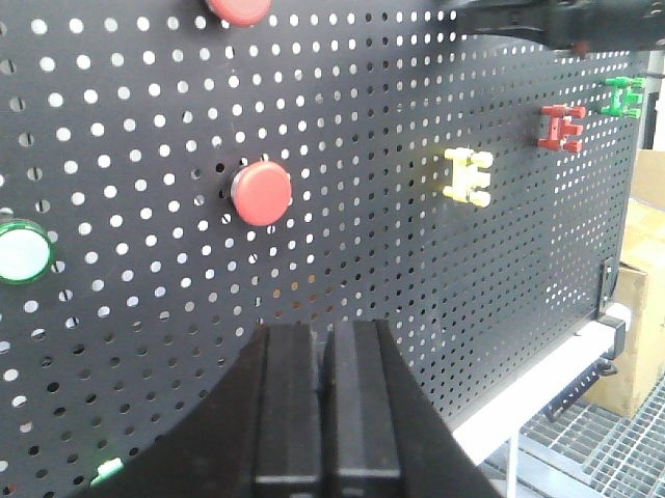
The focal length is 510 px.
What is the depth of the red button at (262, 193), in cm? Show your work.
Physical size ≈ 3.8 cm
Edges: (253, 164), (272, 223)
Size in the image = √((272 - 253)² + (223 - 164)²) = 62 px
Distance from the camera = focal length × physical size / size in the image = 510 × 3.8 / 62 = 31.3 cm
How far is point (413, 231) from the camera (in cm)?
43.8
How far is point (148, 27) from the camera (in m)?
0.262
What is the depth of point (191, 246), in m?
0.304
